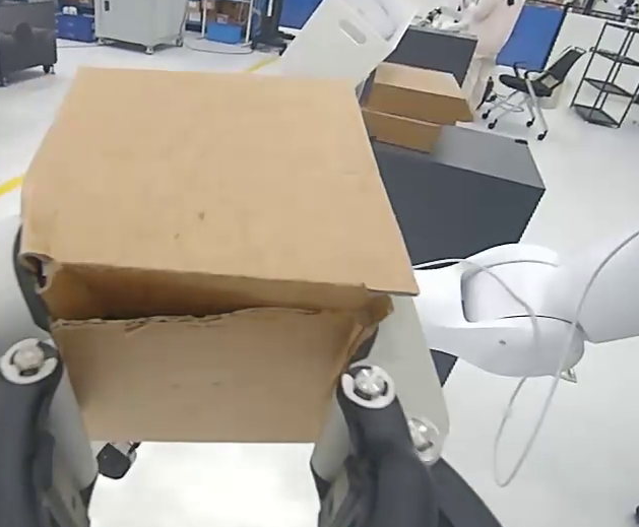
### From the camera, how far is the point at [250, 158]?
122 mm

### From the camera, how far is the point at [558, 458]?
1792 mm

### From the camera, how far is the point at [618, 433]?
1972 mm

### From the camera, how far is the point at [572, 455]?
1826 mm

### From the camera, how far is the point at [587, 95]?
6840 mm

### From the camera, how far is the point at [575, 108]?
6689 mm

